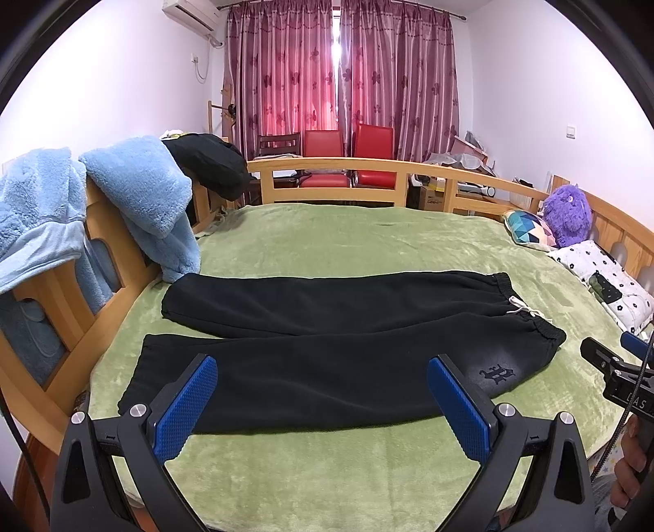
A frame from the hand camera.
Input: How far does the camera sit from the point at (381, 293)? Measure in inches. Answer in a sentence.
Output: From where the picture was taken, the point at (381, 293) is about 24.5 inches away.
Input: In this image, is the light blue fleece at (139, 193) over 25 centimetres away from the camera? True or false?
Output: True.
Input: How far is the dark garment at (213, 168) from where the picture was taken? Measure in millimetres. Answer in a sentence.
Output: The dark garment at (213, 168) sits 758 millimetres from the camera.
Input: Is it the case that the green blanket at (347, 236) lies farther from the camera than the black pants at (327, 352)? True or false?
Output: True.
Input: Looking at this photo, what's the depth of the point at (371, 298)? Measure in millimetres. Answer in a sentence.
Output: Relative to the camera, the point at (371, 298) sits at a depth of 606 millimetres.
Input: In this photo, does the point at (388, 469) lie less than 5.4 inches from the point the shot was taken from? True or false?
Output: False.
